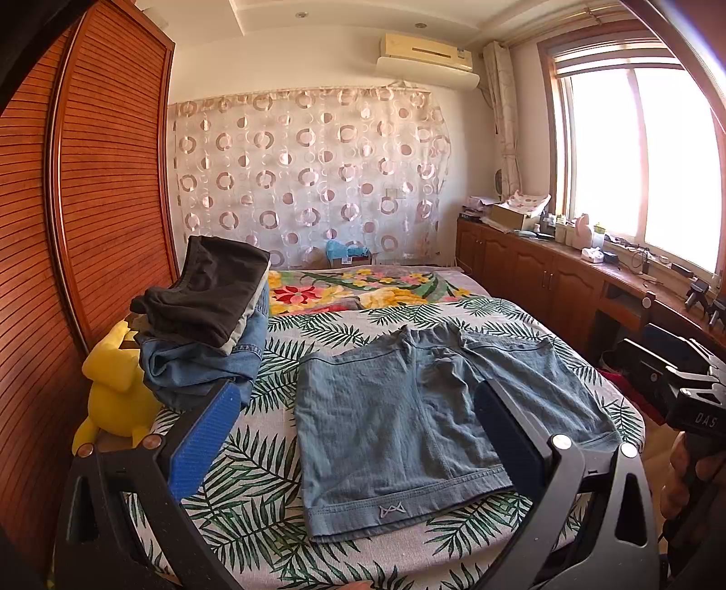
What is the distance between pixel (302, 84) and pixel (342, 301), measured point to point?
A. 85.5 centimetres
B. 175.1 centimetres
B

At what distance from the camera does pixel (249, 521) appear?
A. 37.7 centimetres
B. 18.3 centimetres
B

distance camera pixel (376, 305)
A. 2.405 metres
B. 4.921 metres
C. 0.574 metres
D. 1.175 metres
D

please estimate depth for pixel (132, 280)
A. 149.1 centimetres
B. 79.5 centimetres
B

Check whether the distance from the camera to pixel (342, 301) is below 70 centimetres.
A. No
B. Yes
A

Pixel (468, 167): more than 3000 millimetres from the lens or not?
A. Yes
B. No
B

